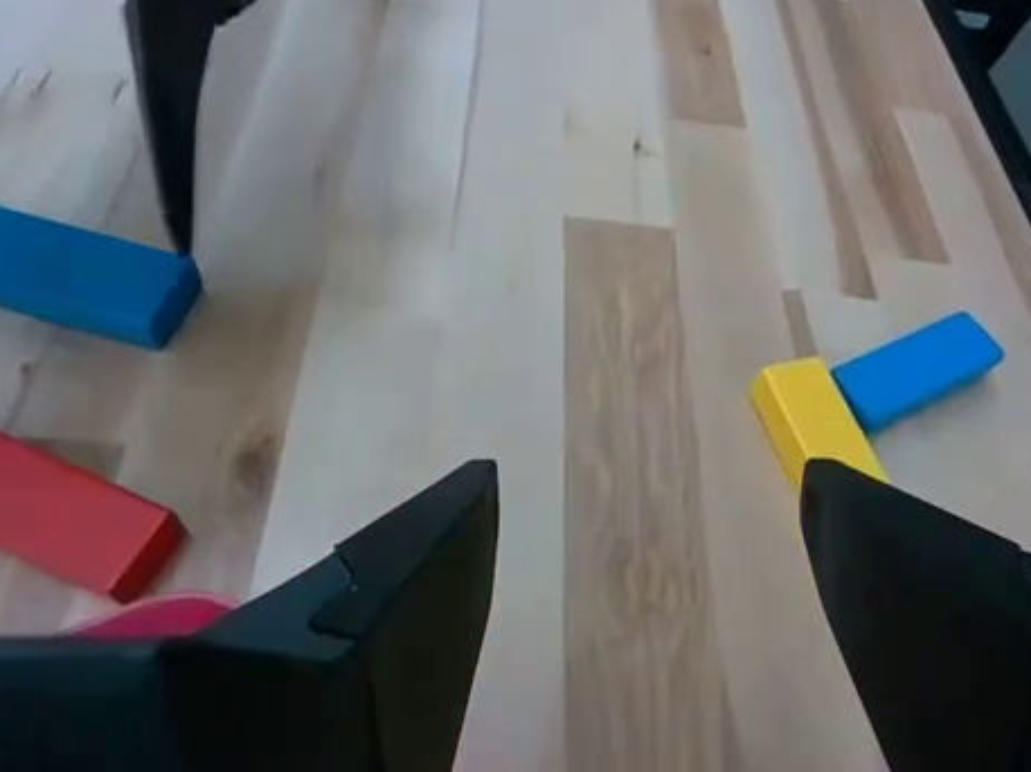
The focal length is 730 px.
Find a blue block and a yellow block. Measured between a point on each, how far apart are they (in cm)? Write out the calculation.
Blue block: pixel (915, 372), depth ≈ 26.6 cm
Yellow block: pixel (818, 413), depth ≈ 24.7 cm
Gap across the image ≈ 4.4 cm
Depth gap = 26.6 - 24.7 = 1.9 cm
Straight-line distance = √(gap across the image² + depth gap²) = √(4.4² + 1.9²) = 4.8 cm
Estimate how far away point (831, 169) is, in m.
0.347
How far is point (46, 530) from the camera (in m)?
0.183
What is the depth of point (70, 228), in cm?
23.2
